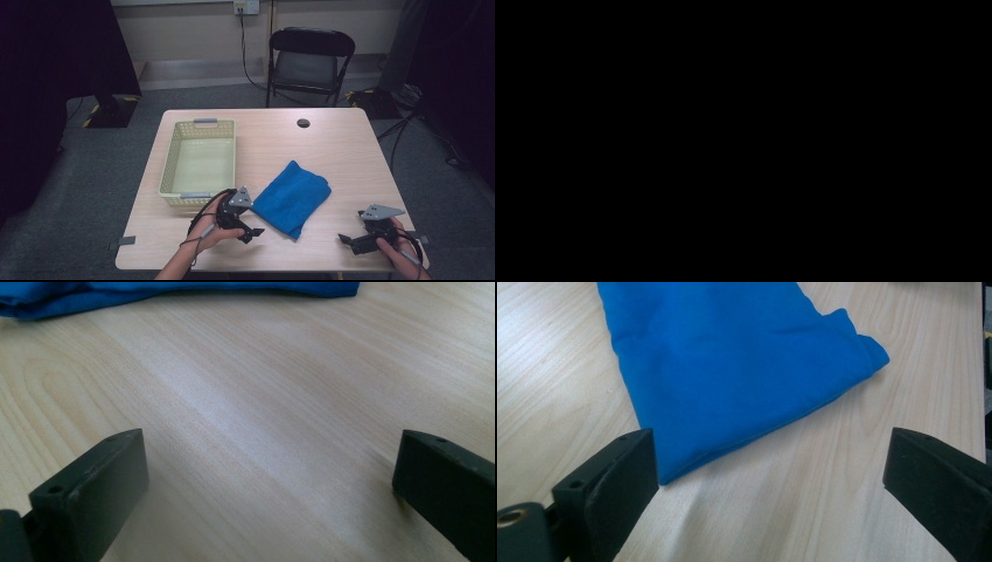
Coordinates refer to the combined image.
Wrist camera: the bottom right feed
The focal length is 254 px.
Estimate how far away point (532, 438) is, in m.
0.149
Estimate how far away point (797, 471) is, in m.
0.146
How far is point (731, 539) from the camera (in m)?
0.128
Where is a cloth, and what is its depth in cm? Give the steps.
Location: (731, 364)
Endpoints: (626, 385), (843, 309)
Size in the image = √((843 − 626)² + (385 − 309)²) = 230 px
Real size ≈ 15.1 cm
Depth = focal length × real size / size in the image = 254 × 15.1 / 230 = 16.7 cm
